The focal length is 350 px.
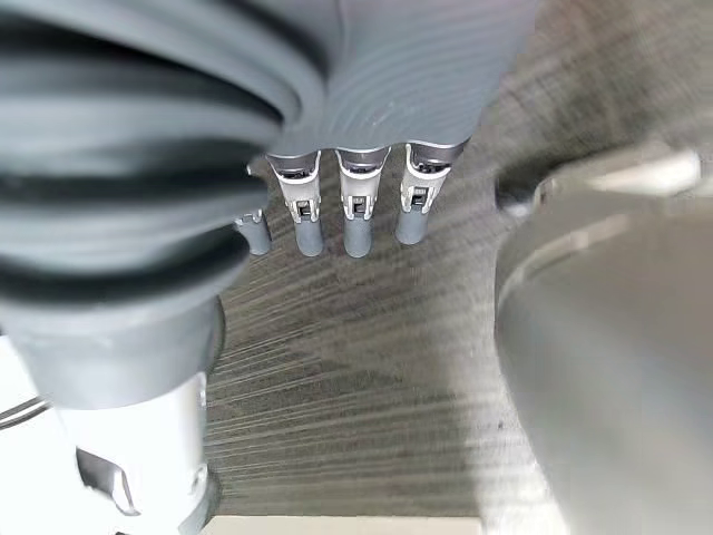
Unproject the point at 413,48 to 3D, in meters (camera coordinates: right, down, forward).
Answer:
(0.015, -0.048, 0.072)

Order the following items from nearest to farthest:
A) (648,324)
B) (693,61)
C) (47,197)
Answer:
(47,197), (648,324), (693,61)

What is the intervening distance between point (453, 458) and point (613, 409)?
26.66 inches

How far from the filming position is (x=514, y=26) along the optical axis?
0.072 m

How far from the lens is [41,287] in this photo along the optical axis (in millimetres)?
48

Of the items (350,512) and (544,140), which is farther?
(350,512)

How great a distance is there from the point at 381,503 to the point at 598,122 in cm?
83.7

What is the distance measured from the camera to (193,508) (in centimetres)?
8.2

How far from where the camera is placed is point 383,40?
6.8 cm

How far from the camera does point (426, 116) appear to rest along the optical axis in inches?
3.92

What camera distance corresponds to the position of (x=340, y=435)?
79.8 centimetres

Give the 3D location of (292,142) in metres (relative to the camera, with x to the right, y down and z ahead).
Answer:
(-0.014, -0.041, 0.102)

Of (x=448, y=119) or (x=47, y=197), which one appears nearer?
(x=47, y=197)

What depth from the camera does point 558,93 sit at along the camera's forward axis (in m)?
0.491

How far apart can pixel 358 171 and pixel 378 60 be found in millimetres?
78

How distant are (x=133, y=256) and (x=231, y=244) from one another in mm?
20

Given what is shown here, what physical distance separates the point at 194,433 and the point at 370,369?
2.206ft

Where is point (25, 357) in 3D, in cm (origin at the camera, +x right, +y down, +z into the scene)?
(-4.7, 1.1, 5.3)

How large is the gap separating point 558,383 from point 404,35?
0.155 metres

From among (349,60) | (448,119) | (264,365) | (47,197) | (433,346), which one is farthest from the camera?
(264,365)

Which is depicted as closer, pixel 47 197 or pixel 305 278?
pixel 47 197

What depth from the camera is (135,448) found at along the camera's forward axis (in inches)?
2.61

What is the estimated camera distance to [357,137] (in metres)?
0.104
